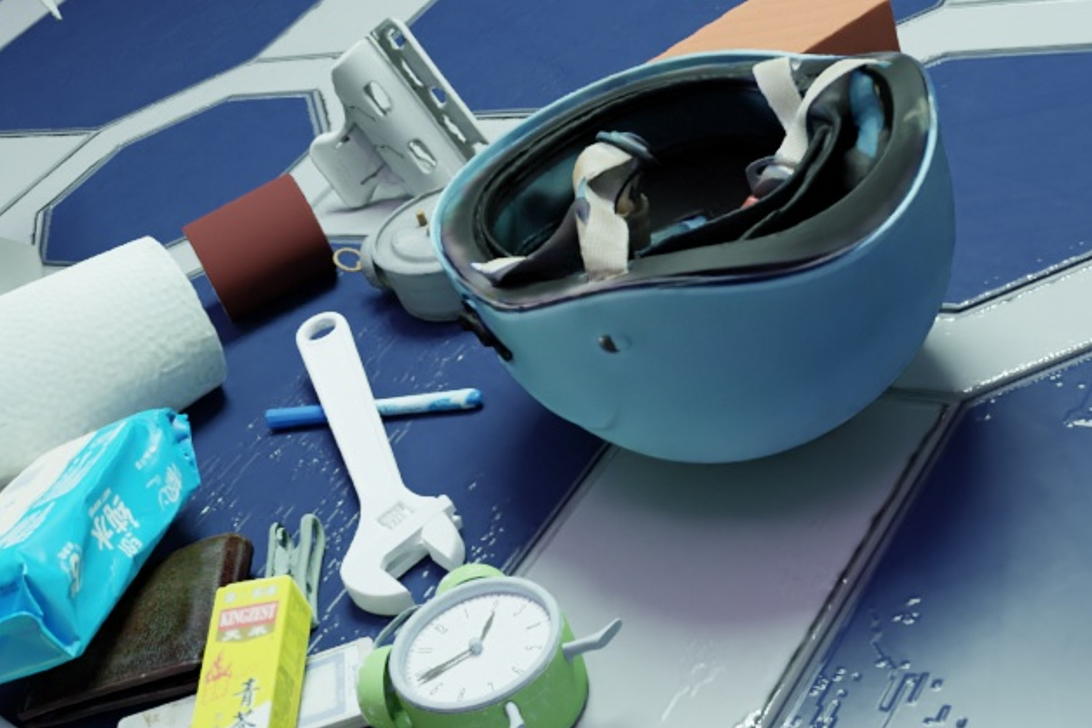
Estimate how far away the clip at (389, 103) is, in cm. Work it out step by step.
Edge pixels: (340, 56), (441, 187)
True size parallel to the image plane ≈ 11.6 cm
Size in the image = √((441 - 340)² + (187 - 56)²) = 165 px
Focal length ≈ 1600 px
Depth = focal length × true size / size in the image = 1600 × 11.6 / 165 = 112.5 cm
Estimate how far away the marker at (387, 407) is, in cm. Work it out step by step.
Edge pixels: (264, 421), (483, 398)
True size parallel to the image plane ≈ 12.8 cm
Size in the image = √((483 - 264)² + (421 - 398)²) = 220 px
Depth = focal length × true size / size in the image = 1600 × 12.8 / 220 = 93.1 cm
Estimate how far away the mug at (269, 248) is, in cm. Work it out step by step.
Edge pixels: (207, 278), (318, 219)
True size parallel to the image plane ≈ 8.7 cm
Size in the image = √((318 - 207)² + (278 - 219)²) = 126 px
Depth = focal length × true size / size in the image = 1600 × 8.7 / 126 = 110.5 cm
